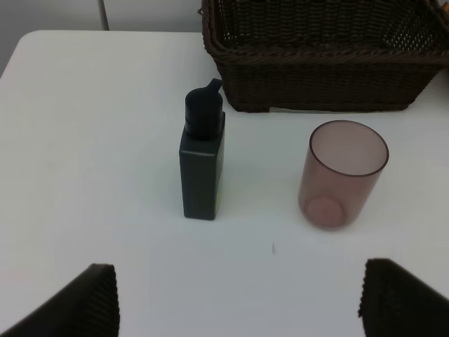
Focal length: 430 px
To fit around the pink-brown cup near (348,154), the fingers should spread 6 cm.
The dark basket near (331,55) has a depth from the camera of 46 cm.
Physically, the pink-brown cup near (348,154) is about 11 cm in length.
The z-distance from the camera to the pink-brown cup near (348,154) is 41 cm.
